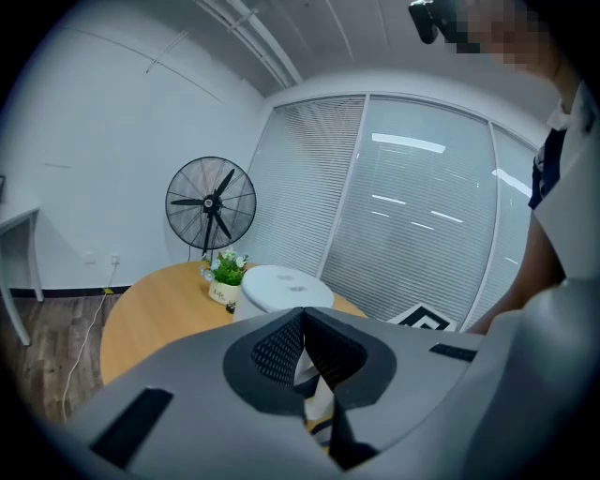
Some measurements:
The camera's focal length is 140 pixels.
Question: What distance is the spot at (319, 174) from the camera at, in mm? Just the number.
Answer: 1091

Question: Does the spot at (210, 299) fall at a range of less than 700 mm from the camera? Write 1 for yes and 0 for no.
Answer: 1

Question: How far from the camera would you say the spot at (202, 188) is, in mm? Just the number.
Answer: 1002

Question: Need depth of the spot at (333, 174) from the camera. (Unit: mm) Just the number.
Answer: 1038

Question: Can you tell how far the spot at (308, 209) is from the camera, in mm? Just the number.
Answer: 1115

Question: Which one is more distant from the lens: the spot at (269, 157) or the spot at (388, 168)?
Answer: spot at (269, 157)

